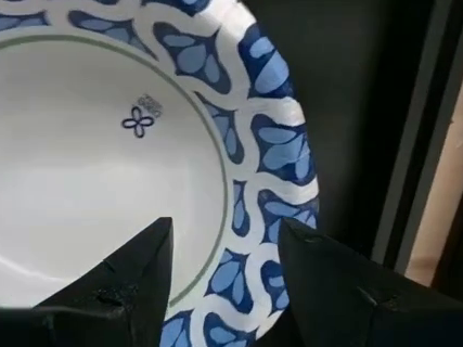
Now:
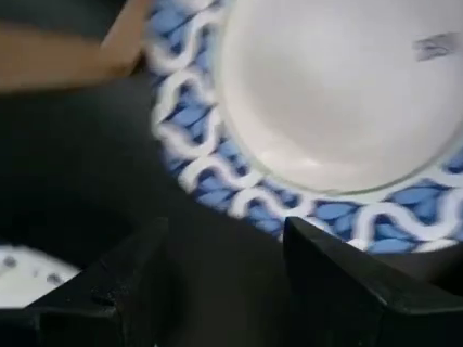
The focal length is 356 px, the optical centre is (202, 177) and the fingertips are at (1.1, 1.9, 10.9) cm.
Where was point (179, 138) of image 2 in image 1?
out of view
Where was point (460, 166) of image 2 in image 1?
[242, 225]
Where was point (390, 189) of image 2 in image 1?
[206, 276]
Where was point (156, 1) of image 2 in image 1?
out of view
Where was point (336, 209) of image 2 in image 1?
[172, 331]
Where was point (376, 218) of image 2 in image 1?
[204, 323]
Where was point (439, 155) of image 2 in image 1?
[225, 216]
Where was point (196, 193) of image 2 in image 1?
out of view
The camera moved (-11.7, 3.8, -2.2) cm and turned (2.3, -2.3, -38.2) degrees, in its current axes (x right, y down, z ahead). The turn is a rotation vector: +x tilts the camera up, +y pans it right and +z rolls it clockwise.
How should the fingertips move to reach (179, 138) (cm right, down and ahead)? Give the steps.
In image 1: out of view, so can't triangulate
Depth ≈ 16.4 cm
Right of the camera = (x − centre x) × depth / focal length = (179 − 202) × 16.4 / 356 = -1.1 cm
Down from the camera = (y − centre y) × depth / focal length = (138 − 177) × 16.4 / 356 = -1.8 cm
From the fingertips = (right, down, depth) − fingertips = (-1.1, -1.8, 16.4) − (1.1, 1.9, 10.9) = (-2.2, -3.7, 5.5) cm
Is that point where the fingertips would close? no
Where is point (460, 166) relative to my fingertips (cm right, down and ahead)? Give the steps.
In image 1: (242, 225)
Lens distortion: small
Without the rotation = (242, 225) rotated by (-2.3, 2.3, 38.2) degrees = (212, 258)
Parallax in x = 212 − 460 = -248 px
Pixels from centre = 212 − 202 = 10 px
Depth = (focal length × move right − pixels from centre × move ahead) / parallax = (356 × (-11.7) − 10 × (-2.2)) / (-248) = (-4165.2 − (-22)) / (-248) = -4143.2 / (-248) = 16.7 cm
Right of the camera ≈ 12.3 cm
Down from the camera ≈ -0.5 cm
From the fingertips = (right, down, depth) − fingertips = (12.3, -0.5, 16.7) − (1.1, 1.9, 10.9) = (11.2, -2.4, 5.8) cm
Is that point where the fingertips would close? no
